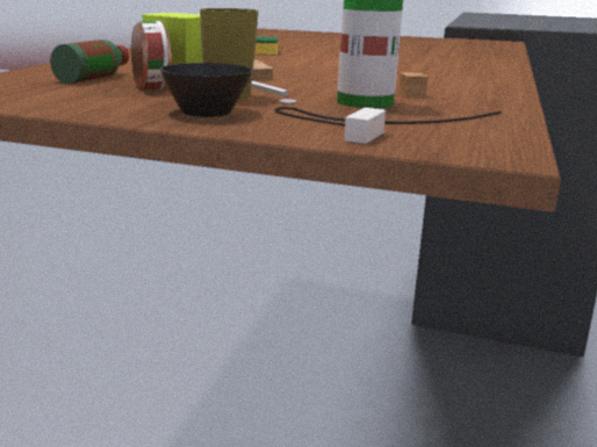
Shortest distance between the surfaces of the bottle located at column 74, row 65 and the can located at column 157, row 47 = 49 millimetres
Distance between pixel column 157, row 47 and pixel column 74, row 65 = 132 millimetres
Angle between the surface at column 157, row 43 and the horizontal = 62°
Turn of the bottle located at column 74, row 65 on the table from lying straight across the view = 68°
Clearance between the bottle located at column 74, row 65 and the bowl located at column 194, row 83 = 182 millimetres
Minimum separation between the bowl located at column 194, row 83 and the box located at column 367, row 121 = 128 millimetres
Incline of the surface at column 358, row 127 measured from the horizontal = 90°
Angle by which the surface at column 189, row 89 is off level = 64°
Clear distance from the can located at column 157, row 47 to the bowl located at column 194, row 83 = 68 millimetres
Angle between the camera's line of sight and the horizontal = 21°
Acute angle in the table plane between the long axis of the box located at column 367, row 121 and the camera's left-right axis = 66°
